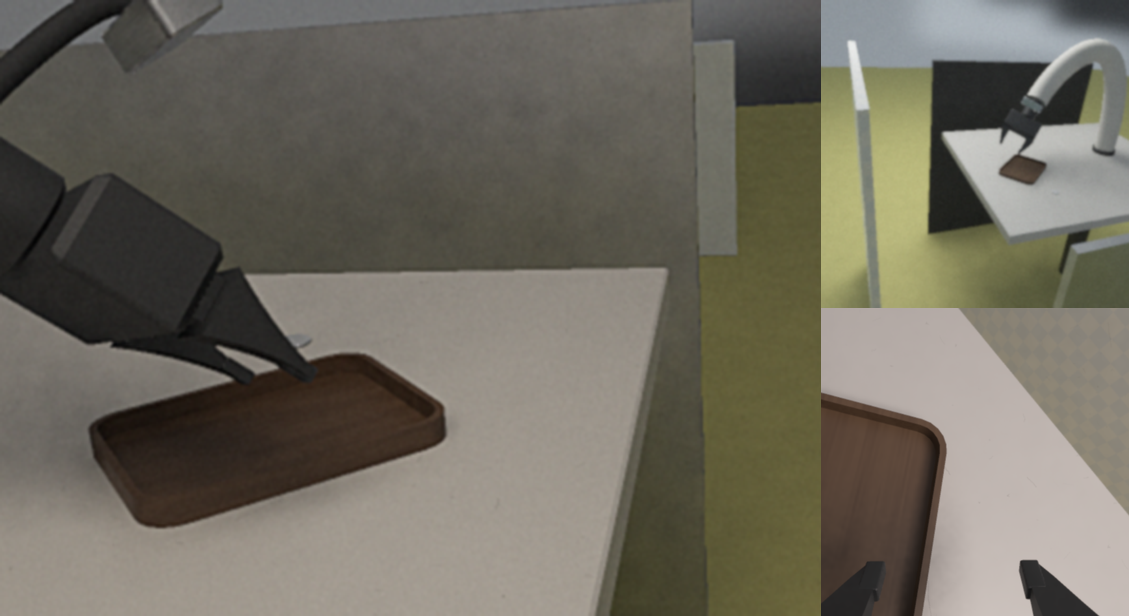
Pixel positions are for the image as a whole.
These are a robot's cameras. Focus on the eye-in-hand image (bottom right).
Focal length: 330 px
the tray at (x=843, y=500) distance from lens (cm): 19.8
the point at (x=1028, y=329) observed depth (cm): 64.7
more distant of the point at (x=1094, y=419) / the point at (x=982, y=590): point at (x=1094, y=419)
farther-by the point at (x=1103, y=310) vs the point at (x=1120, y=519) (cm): 25.2
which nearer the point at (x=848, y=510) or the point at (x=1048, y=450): point at (x=848, y=510)
